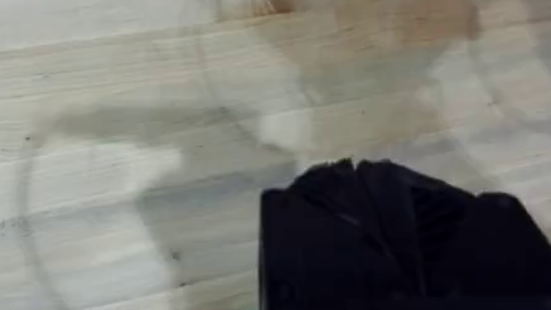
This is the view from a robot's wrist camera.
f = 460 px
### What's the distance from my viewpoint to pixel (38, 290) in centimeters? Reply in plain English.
From the viewpoint of this photo, pixel (38, 290) is 38.3 centimetres away.

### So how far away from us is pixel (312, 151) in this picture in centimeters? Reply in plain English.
Relative to the camera, pixel (312, 151) sits at a depth of 43.9 centimetres.

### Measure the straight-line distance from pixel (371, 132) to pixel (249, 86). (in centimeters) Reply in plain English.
A string stretched from pixel (371, 132) to pixel (249, 86) would measure 12.9 centimetres.

